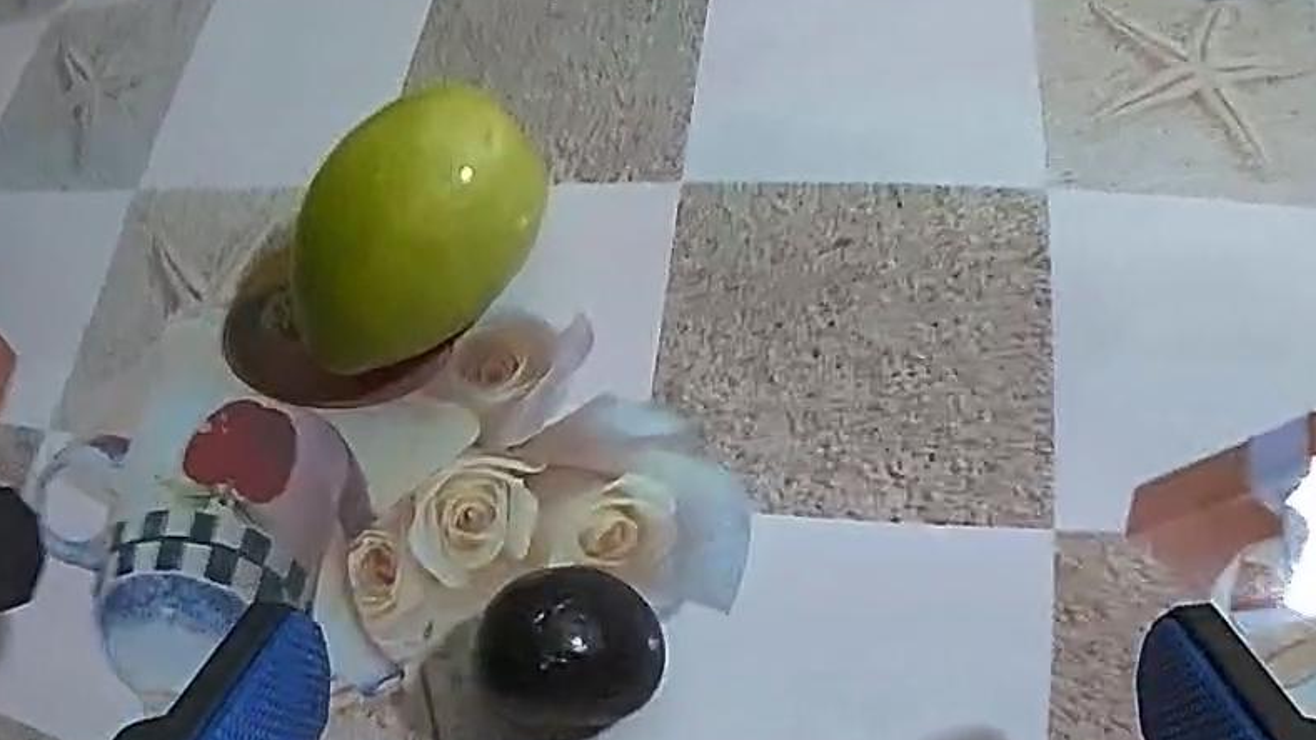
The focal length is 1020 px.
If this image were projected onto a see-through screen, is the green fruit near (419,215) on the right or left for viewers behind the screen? right
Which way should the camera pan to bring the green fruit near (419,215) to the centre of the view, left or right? left
